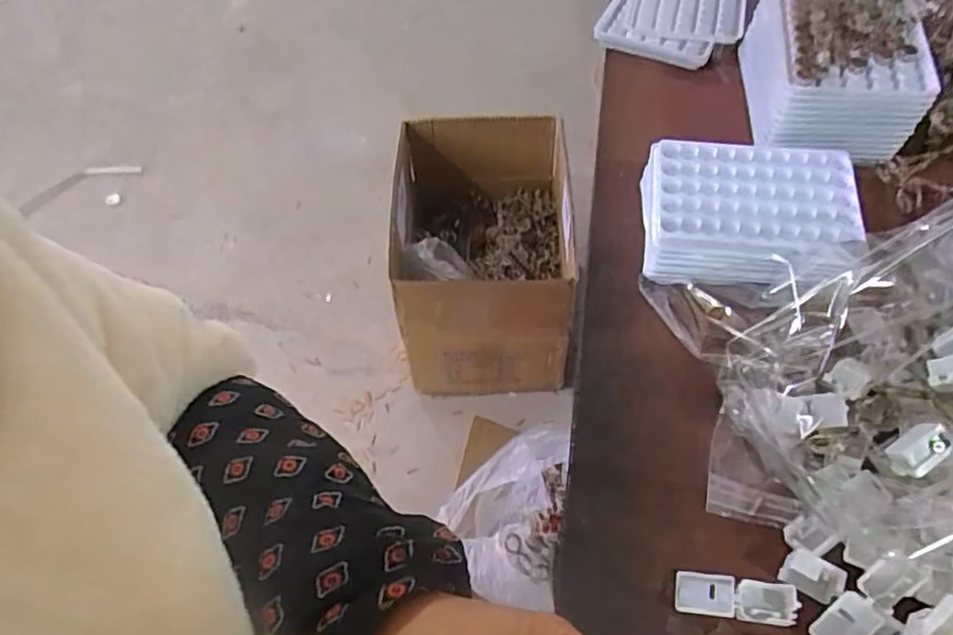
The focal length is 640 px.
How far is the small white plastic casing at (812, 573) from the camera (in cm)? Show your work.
Opposite edges: (784, 559), (843, 592)
Physical size: about 3.2 cm
Size in pixels = sqrt((843 - 784)^2 + (592 - 559)^2) = 68 px
Distance from the camera = focal length * physical size / size in pixels = 640 * 3.2 / 68 = 30.1 cm
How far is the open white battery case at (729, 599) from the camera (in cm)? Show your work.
Opposite edges: (673, 591), (801, 608)
Physical size: about 6.2 cm
Size in pixels = sqrt((801 - 673)^2 + (608 - 591)^2) = 129 px
Distance from the camera = focal length * physical size / size in pixels = 640 * 6.2 / 129 = 30.8 cm
